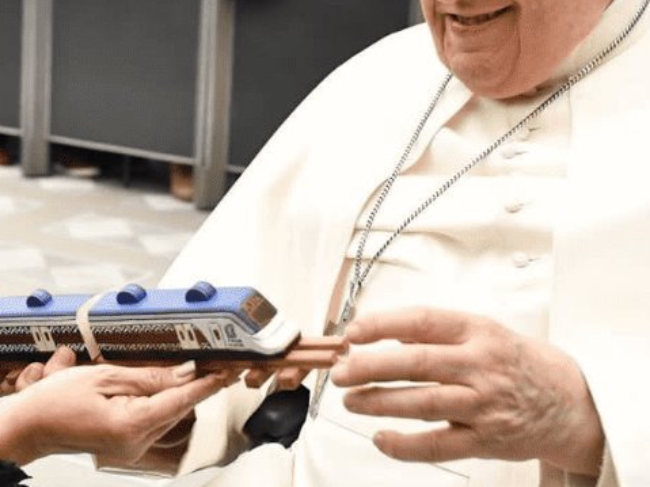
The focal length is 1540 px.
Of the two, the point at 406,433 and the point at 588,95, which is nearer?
the point at 406,433

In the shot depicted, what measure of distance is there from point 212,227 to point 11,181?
577cm

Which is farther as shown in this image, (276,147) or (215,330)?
(276,147)

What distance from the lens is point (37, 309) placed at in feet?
5.55

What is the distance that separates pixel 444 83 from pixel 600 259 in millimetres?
431

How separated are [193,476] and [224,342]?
2.70 meters

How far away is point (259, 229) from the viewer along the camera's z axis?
2.30 meters

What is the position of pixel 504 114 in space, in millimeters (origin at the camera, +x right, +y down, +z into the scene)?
(243, -177, 2159)

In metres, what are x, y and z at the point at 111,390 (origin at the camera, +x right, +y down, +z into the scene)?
(-0.23, 0.16, 1.66)

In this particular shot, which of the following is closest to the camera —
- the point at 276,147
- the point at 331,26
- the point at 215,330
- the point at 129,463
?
the point at 215,330

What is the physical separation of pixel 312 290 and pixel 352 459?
261mm

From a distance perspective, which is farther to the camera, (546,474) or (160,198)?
(160,198)

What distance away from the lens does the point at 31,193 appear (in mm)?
7635

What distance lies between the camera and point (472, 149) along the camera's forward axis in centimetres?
216

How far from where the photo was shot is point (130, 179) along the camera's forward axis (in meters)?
8.05

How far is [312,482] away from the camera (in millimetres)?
2098

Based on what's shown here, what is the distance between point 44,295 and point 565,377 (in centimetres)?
56

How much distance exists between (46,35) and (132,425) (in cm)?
655

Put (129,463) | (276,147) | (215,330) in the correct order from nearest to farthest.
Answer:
(215,330) → (129,463) → (276,147)

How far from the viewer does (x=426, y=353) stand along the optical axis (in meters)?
1.55

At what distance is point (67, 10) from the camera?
7822mm

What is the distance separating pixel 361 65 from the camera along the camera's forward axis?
2.38 metres

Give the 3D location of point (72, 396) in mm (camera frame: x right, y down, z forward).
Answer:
(-270, 165, 1640)
